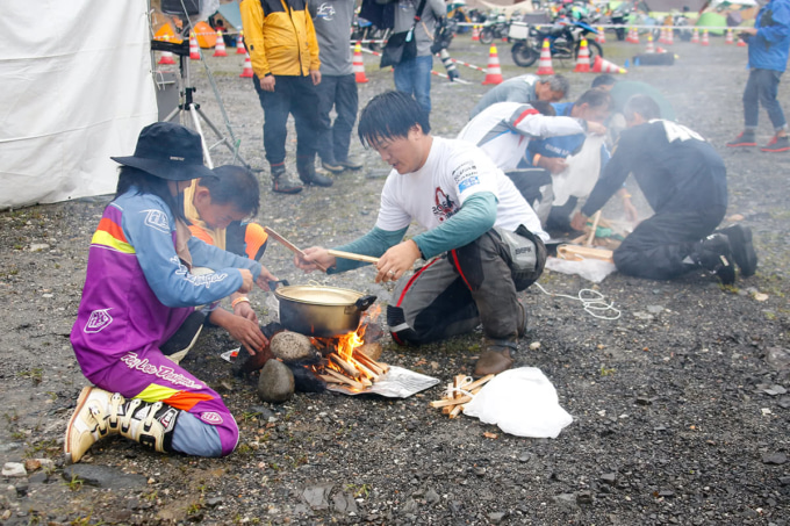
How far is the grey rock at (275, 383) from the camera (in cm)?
329.5
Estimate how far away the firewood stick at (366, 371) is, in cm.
357.5
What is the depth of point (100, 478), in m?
2.62
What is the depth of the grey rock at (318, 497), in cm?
263.9
